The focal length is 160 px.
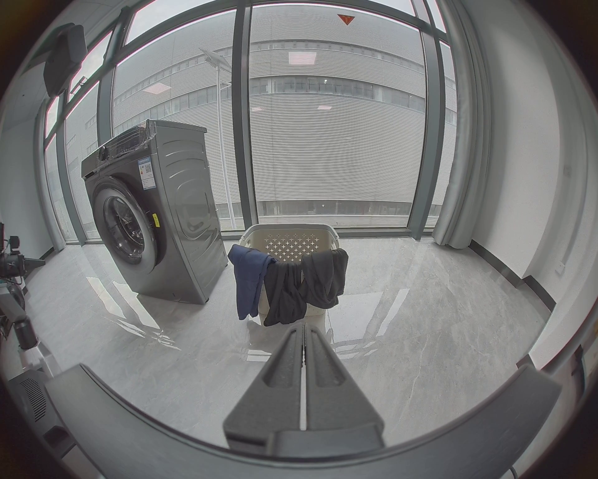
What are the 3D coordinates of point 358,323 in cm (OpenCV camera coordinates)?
(26.3, 37.8, 65.3)

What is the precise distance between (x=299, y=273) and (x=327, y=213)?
0.913 metres

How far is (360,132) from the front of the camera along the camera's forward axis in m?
1.045

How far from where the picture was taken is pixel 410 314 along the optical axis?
663 mm

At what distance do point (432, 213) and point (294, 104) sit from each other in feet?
5.063

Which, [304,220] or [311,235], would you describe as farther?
[304,220]

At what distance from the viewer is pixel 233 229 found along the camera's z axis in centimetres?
138.2

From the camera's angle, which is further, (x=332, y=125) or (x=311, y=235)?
(x=332, y=125)

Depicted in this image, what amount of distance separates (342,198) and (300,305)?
3.259 feet

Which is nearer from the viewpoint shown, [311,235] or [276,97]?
[311,235]

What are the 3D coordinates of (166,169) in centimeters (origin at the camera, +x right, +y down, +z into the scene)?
(-48.3, -25.4, 45.8)

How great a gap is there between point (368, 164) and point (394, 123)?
0.404 m

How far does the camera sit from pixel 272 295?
1.863ft

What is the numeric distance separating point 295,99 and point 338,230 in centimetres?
108.8

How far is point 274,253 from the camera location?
0.810 meters

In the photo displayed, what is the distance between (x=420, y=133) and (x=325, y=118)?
2.750ft

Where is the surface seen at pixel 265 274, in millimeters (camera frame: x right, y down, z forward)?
(-115, 120, 541)

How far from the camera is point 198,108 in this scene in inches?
34.35

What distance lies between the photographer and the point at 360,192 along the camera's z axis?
1275 mm

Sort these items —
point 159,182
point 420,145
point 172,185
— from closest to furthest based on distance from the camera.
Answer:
point 159,182 < point 172,185 < point 420,145

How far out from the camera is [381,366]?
0.471 metres

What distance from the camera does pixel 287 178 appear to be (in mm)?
1206

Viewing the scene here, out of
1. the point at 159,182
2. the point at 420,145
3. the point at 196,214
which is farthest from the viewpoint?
the point at 420,145
